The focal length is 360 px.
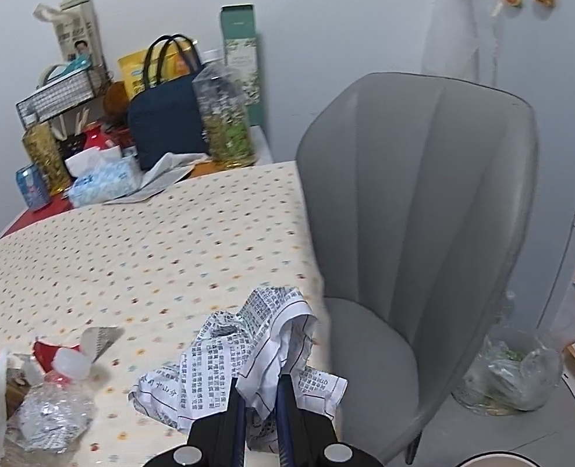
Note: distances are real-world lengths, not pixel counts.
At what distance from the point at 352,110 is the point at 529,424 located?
3.291 ft

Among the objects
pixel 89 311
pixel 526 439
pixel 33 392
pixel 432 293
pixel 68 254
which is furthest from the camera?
pixel 526 439

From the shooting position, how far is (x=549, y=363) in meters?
0.699

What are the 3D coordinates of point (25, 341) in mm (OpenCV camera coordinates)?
(-301, 112, 316)

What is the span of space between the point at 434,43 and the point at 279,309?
1.131 meters

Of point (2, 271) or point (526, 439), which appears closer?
point (2, 271)

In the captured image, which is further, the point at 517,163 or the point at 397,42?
the point at 397,42

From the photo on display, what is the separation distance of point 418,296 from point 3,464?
63.0 cm

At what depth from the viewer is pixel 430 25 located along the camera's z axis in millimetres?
923

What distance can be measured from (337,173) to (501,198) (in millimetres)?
344

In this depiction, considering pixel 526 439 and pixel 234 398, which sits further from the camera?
pixel 526 439

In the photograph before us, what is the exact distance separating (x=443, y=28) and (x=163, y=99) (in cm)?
85.2

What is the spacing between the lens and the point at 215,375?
0.416 ft

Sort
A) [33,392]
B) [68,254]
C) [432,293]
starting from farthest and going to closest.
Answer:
[432,293] → [68,254] → [33,392]

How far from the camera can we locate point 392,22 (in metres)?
0.923

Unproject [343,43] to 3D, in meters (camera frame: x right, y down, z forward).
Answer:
(0.172, -0.571, 0.951)

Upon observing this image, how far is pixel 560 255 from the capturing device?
780 millimetres

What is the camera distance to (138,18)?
2.757ft

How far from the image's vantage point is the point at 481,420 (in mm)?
844

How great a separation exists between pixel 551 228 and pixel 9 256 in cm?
130.5

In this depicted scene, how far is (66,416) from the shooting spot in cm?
21.1

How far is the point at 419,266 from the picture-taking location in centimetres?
58.2

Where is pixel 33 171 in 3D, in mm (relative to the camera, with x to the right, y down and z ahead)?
(-589, -175, 685)
